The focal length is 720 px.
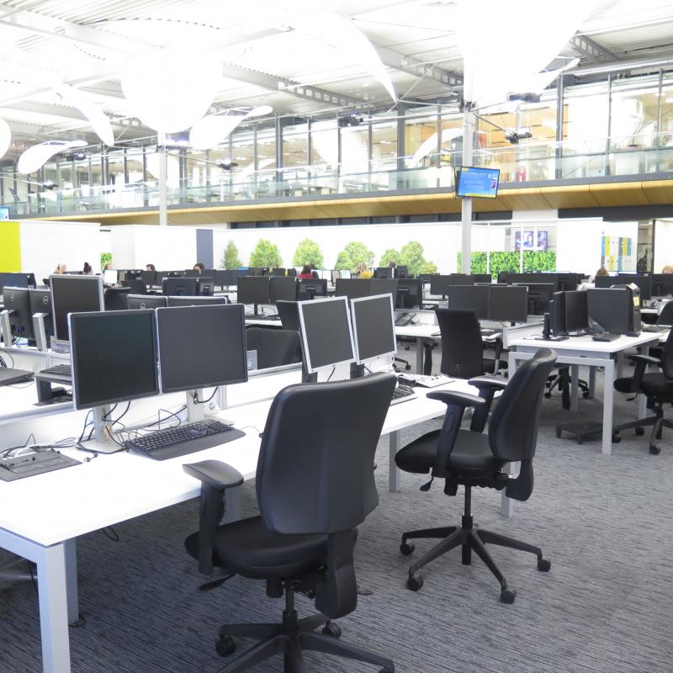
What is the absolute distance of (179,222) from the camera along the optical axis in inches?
1101

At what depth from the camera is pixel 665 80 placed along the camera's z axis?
1850cm

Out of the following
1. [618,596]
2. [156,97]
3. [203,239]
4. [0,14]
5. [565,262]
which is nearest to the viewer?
[618,596]

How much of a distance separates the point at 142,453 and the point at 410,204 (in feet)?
62.7

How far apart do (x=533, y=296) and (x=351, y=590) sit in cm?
714

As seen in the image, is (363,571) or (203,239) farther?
(203,239)

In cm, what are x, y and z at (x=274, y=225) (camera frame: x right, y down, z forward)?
(-225, -403, 2606)

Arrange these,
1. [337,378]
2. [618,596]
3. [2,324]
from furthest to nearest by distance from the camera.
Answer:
[2,324]
[337,378]
[618,596]

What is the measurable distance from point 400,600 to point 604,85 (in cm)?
1910

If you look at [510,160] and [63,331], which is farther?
[510,160]

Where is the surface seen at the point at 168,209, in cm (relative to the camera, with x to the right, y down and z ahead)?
(-617, -468, 2628)

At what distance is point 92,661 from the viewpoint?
282 cm

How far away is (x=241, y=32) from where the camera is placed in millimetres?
13844

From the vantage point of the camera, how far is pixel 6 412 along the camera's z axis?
3.18 m

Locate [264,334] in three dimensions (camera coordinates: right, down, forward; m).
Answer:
(-0.53, -0.02, 5.26)

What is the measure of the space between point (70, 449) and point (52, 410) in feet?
0.77

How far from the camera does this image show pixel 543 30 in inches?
335

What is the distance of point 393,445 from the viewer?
484 cm

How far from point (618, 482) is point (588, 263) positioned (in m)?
12.6

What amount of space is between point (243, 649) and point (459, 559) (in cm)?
137

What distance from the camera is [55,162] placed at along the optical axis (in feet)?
109

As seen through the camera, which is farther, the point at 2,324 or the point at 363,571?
the point at 2,324

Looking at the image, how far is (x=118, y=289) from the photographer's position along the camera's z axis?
6457mm
